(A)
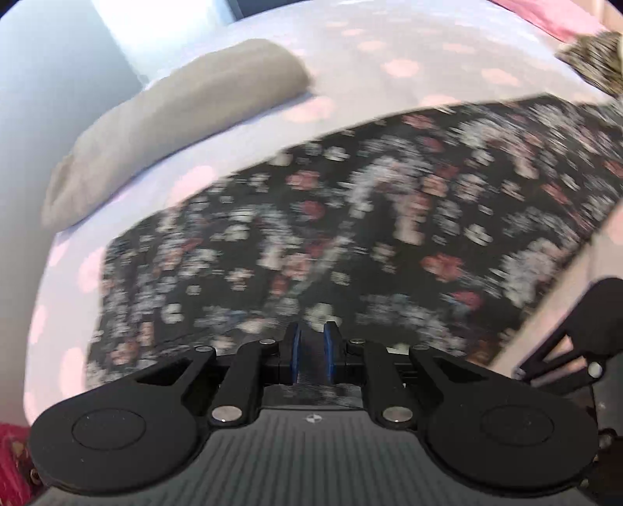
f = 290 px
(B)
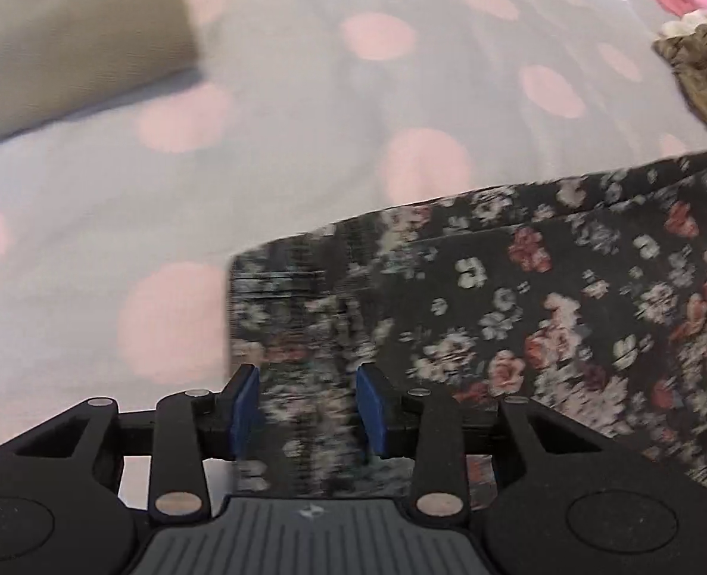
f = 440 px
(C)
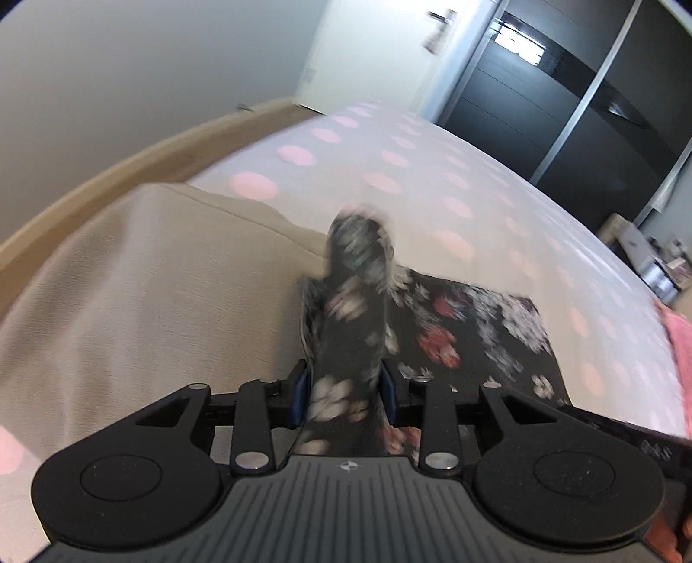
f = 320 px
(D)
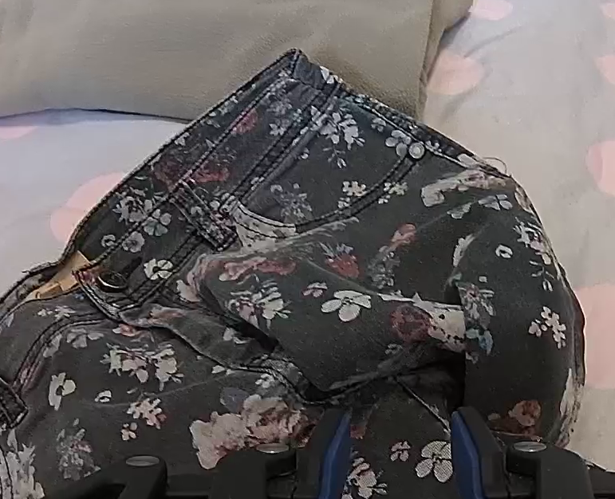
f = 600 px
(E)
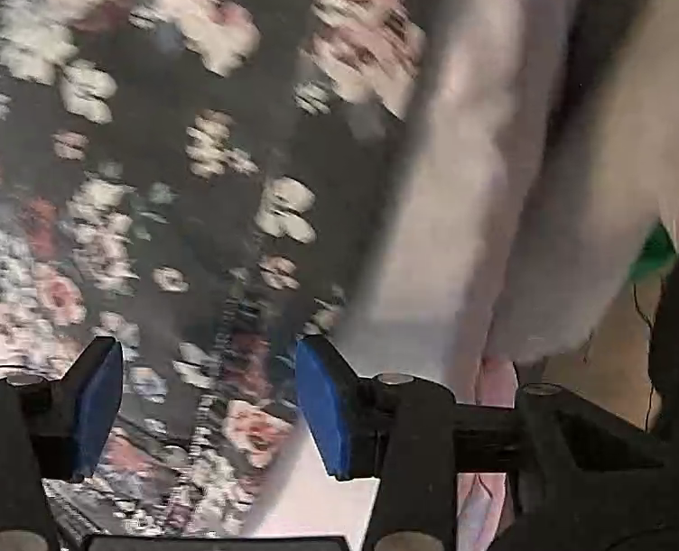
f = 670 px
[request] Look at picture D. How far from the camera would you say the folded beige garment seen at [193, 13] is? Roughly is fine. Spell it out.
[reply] Four hundred forty-two millimetres
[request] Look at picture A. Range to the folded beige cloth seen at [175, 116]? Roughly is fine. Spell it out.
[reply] Three hundred sixty-nine millimetres
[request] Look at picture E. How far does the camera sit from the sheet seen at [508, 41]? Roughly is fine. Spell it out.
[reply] One hundred sixty-six millimetres
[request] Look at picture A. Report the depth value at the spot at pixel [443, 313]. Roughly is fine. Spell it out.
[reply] One hundred ninety-one millimetres
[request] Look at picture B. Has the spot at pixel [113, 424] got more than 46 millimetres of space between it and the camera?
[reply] Yes
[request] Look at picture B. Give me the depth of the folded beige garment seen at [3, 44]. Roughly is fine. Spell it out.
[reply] Two hundred eight millimetres
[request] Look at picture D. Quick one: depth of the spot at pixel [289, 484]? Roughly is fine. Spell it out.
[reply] Ninety-six millimetres
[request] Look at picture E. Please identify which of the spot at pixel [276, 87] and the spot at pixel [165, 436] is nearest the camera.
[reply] The spot at pixel [276, 87]
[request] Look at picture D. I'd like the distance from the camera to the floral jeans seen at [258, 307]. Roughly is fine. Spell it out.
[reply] Two hundred thirty-nine millimetres
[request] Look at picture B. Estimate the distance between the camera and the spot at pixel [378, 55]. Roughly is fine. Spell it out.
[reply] Three hundred thirty-eight millimetres
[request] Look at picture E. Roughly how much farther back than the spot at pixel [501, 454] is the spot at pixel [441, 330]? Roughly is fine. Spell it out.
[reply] Eighty-eight millimetres
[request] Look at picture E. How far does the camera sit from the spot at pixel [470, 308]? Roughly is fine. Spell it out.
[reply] One hundred eighty-eight millimetres
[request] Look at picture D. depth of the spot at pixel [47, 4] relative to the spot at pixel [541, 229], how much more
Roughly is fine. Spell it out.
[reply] Two hundred fifty-three millimetres
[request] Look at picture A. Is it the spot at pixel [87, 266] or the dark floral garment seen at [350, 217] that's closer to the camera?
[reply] The dark floral garment seen at [350, 217]
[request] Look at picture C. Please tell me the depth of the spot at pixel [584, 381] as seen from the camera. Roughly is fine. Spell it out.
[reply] Four hundred seventeen millimetres
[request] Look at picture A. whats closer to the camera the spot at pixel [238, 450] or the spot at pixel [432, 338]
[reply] The spot at pixel [238, 450]
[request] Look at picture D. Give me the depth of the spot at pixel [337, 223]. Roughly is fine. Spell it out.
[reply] Three hundred four millimetres
